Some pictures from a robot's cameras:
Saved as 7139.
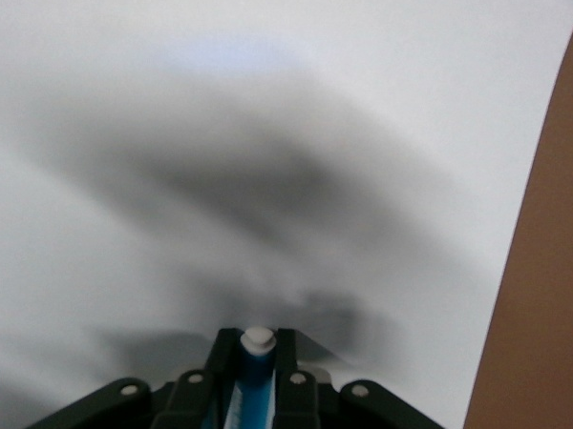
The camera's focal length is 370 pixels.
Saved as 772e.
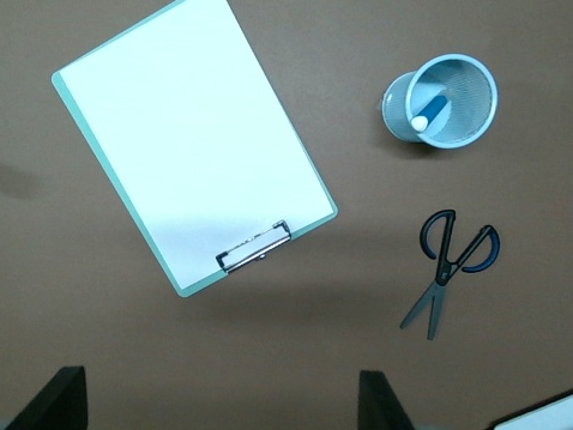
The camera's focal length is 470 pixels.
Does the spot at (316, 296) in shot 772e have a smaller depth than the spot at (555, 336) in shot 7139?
No

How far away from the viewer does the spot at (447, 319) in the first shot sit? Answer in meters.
0.16 m

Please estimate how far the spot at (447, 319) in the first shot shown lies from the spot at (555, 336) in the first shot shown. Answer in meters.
0.05 m

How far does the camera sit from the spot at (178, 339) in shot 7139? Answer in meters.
0.16 m

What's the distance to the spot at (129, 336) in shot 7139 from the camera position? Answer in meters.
0.15 m

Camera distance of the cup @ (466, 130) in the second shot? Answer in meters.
0.48 m

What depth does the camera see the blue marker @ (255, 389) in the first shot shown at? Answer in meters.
0.15 m

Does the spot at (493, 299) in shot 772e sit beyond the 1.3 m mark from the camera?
No

